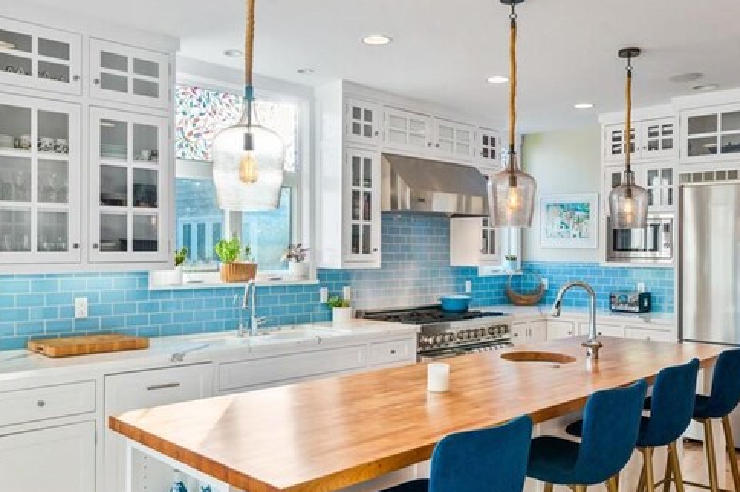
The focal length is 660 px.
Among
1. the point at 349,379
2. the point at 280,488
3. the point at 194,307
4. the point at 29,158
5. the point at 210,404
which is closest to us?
the point at 280,488

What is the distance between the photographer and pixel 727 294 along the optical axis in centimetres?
474

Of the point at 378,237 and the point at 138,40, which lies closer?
the point at 138,40

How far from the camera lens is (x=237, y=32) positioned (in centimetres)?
362

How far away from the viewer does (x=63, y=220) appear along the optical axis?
11.0ft

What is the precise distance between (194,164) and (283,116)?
0.88 m

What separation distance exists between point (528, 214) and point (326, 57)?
1807mm

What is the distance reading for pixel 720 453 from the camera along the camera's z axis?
3.88 metres

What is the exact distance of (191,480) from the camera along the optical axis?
2245 millimetres

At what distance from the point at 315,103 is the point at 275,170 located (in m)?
2.96

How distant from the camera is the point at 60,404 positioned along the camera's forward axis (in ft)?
9.92

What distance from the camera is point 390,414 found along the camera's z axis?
215cm

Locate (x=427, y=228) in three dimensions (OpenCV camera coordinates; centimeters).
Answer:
(51, -16, 584)

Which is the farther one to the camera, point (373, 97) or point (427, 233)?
point (427, 233)

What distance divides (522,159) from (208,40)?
12.9 feet

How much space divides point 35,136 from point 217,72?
4.48ft

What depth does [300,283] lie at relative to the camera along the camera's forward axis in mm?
4760

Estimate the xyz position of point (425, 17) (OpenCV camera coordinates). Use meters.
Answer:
(0.28, -1.15, 3.32)

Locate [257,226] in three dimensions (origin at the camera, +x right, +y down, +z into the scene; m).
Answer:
(-0.79, -0.13, 4.67)

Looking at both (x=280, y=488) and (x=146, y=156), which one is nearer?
(x=280, y=488)

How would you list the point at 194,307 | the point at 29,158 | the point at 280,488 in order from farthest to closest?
the point at 194,307 → the point at 29,158 → the point at 280,488

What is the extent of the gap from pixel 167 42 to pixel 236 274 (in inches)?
57.3

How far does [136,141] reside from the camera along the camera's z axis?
3616mm
